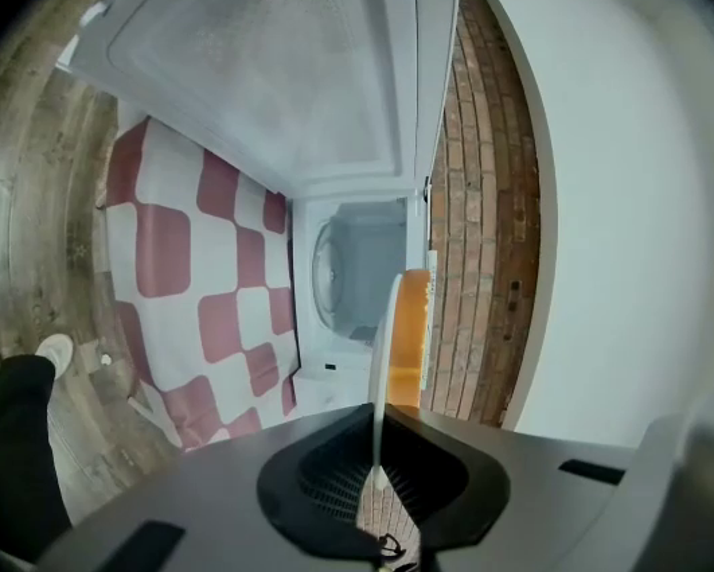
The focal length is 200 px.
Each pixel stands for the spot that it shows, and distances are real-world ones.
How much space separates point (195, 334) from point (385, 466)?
0.23m

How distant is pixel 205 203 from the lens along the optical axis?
205mm

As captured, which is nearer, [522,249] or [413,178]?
[413,178]

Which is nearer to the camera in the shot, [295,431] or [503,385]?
[295,431]

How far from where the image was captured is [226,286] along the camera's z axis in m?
0.25

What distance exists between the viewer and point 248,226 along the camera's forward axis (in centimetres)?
28.1

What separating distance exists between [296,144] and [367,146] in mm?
80

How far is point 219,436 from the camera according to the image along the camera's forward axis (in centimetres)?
20.3

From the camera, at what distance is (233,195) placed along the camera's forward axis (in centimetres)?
24.6

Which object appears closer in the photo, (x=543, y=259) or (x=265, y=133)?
(x=265, y=133)

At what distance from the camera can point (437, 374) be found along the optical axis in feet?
2.27

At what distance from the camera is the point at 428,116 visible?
0.499 feet

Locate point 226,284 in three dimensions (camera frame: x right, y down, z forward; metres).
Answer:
(-0.171, -0.004, 0.246)

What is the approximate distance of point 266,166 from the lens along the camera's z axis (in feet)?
0.81

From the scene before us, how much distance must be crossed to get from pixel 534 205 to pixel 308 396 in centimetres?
89.9

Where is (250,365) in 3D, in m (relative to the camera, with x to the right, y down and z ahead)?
(-0.164, 0.118, 0.281)

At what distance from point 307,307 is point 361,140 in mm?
285

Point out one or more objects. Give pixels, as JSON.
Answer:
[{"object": "plate", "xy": [377, 364]}, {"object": "food", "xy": [410, 327]}]
